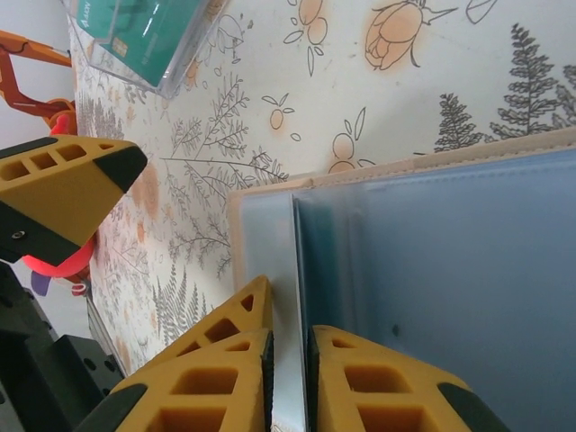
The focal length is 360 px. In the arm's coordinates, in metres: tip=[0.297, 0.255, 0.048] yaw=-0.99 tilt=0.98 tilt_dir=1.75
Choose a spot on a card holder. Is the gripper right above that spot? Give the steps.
Card holder: pixel (432, 270)
Where the gripper would land: (364, 318)
Gap right in the picture ≈ 0.022 m
Gap up in the picture ≈ 0.020 m
Picture right, in the arm's axes = (cos(yaw), sin(yaw)) = (cos(-0.99), sin(-0.99)) = (0.549, -0.836)
Picture up, in the arm's axes = (-sin(yaw), cos(yaw)) = (0.836, 0.549)
Move = gap right × picture right + gap up × picture up = 0.022 × (0.549, -0.836) + 0.020 × (0.836, 0.549) = (0.029, -0.007) m
Goal = tip + move = (0.297, 0.255) + (0.029, -0.007) = (0.326, 0.248) m
Length of the move = √(0.029² + (-0.007)²) = 0.030 m
Lined up (within 0.02 m)? 0.030 ≥ 0.02, so no
